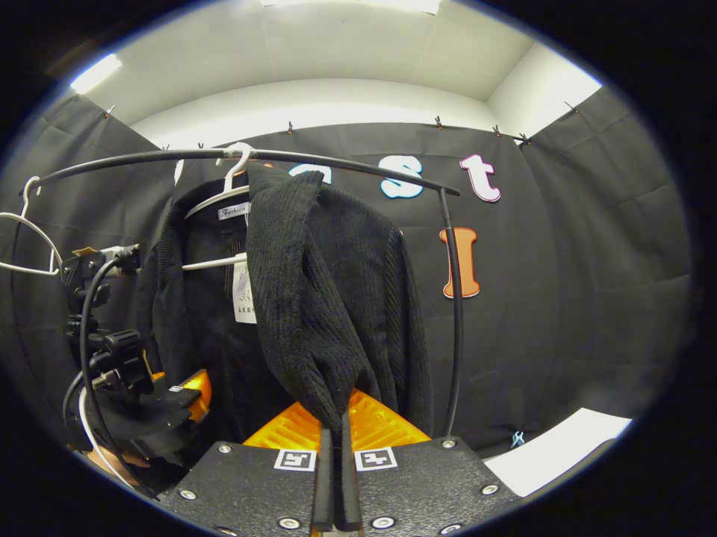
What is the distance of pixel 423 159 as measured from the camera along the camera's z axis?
3.200ft

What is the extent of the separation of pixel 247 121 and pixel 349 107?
0.63 metres

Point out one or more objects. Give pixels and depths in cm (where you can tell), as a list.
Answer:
- rail [164, 156]: 23.4 cm
- bare hanger [19, 239]

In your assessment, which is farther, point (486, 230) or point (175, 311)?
point (486, 230)

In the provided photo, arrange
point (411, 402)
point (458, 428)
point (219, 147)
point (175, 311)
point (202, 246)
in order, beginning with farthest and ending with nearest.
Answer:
point (219, 147)
point (458, 428)
point (202, 246)
point (175, 311)
point (411, 402)

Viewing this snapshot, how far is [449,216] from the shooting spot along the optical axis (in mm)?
482

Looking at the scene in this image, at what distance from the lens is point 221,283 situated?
0.859 feet

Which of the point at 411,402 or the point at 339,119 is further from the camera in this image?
the point at 339,119

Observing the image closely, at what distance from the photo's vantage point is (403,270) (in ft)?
0.70

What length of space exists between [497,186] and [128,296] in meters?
1.77

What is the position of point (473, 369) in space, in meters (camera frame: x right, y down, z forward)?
(0.477, 0.450, 0.797)

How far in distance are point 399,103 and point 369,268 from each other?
1.49 meters

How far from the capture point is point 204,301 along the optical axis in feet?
0.84

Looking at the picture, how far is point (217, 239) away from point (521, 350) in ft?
3.70

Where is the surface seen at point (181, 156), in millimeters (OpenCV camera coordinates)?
(-262, -201, 250)

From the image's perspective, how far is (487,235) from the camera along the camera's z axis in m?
0.89

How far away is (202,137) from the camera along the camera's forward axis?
3.500ft

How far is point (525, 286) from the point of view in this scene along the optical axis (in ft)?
2.75
